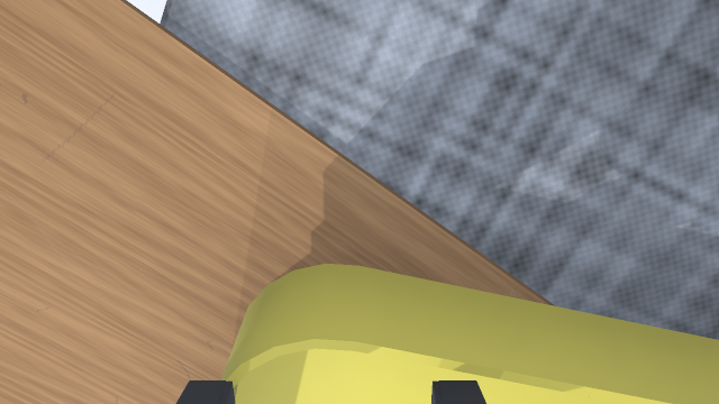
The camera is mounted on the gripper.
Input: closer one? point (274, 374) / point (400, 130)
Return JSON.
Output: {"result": "point (400, 130)"}
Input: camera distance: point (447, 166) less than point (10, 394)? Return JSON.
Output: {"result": true}
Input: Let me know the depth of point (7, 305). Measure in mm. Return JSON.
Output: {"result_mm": 158}
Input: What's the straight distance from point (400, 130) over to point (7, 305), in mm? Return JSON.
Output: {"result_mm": 126}
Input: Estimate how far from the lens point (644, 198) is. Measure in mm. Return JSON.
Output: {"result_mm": 144}
